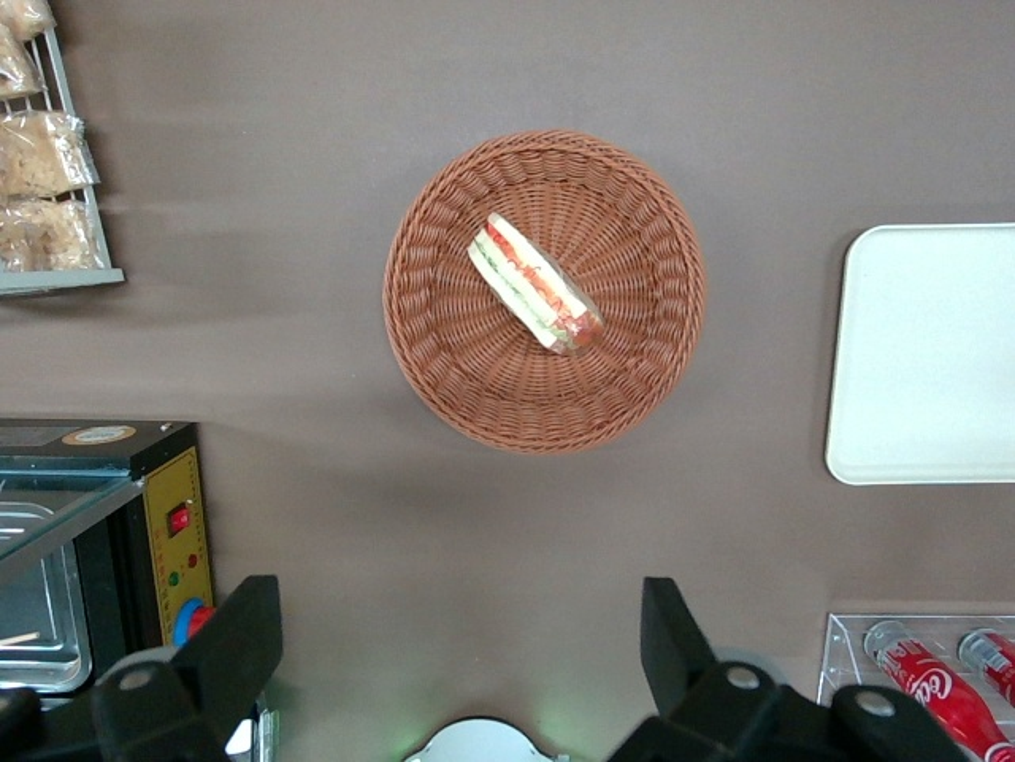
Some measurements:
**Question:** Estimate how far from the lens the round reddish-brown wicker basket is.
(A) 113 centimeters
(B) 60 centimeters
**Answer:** B

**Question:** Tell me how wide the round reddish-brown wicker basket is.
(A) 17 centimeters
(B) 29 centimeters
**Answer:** B

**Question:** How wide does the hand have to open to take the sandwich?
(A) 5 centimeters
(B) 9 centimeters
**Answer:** A

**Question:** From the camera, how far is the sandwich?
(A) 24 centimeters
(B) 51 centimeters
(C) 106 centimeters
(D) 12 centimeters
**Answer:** B

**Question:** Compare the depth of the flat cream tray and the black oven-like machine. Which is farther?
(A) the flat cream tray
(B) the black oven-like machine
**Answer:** A

